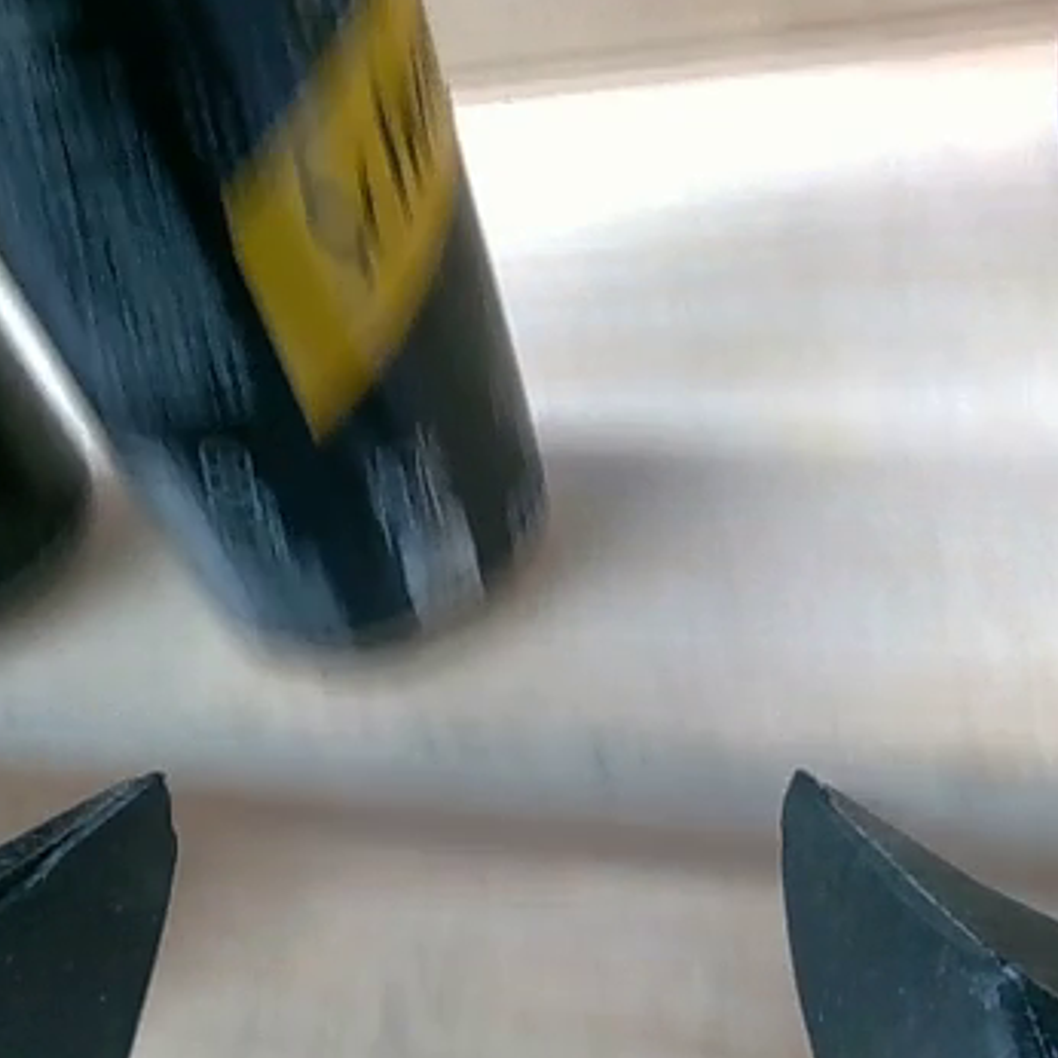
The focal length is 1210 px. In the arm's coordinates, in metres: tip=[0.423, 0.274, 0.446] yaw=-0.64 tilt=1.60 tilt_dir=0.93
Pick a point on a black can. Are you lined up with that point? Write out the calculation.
Black can: at (194, 129)
Going straight down, the gripper lands at: (483, 835)
Error right in the picture ≈ -0.007 m
Error up in the picture ≈ 0.026 m
Picture right, in the arm's axes = (cos(yaw), sin(yaw)) = (cos(-0.64), sin(-0.64)) = (0.802, -0.597)
Picture up, in the arm's axes = (-sin(yaw), cos(yaw)) = (0.597, 0.802)
Move = error right × picture right + error up × picture up = -0.007 × (0.802, -0.597) + 0.026 × (0.597, 0.802) = (0.010, 0.025) m
Target = tip + move = (0.423, 0.274) + (0.010, 0.025) = (0.433, 0.299) m
Length of the move = √(0.010² + 0.025²) = 0.027 m
Lined up (within 0.02 m)? 0.027 ≥ 0.02, so no
